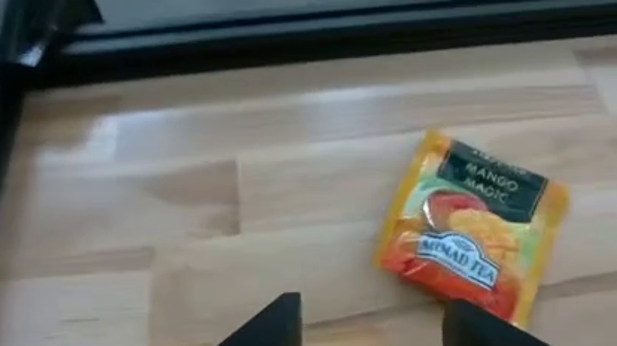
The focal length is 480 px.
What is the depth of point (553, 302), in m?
0.23
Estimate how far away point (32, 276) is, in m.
0.24
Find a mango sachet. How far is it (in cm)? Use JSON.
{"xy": [477, 211], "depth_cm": 22.6}
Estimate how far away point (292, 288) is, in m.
0.24
